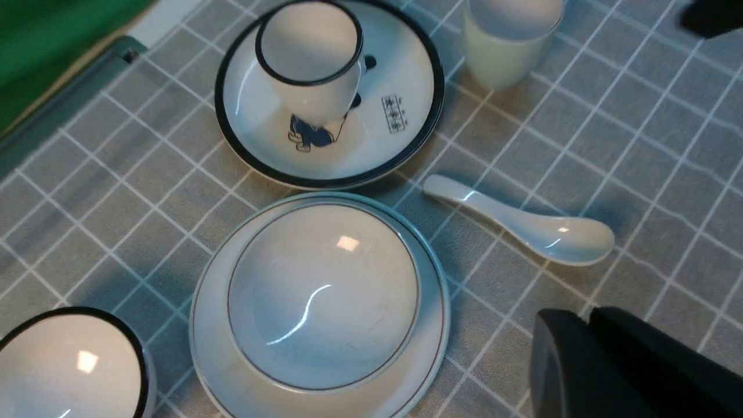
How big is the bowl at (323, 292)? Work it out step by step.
Actual span ≈ 12.5 cm
Opposite edges: (227, 297), (419, 297)
Span in pixels = 419 - 227 = 192 px
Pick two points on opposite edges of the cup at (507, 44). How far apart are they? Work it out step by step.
Actual span ≈ 6.2 cm
Opposite edges: (464, 44), (548, 44)
Span in pixels = 548 - 464 = 84 px
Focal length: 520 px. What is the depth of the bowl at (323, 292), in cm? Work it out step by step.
Depth = focal length × actual span / span in pixels = 520 × 12.5 / 192 = 33.9 cm
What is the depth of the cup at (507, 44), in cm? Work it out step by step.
Depth = focal length × actual span / span in pixels = 520 × 6.2 / 84 = 38.4 cm
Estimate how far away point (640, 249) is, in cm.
39.6
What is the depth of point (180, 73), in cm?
47.6
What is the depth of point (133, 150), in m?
0.444
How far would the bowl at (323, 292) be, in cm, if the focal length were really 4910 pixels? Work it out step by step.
Depth = focal length × actual span / span in pixels = 4910 × 12.5 / 192 = 319.7 cm
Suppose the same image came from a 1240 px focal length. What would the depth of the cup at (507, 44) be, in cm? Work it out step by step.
Depth = focal length × actual span / span in pixels = 1240 × 6.2 / 84 = 91.5 cm
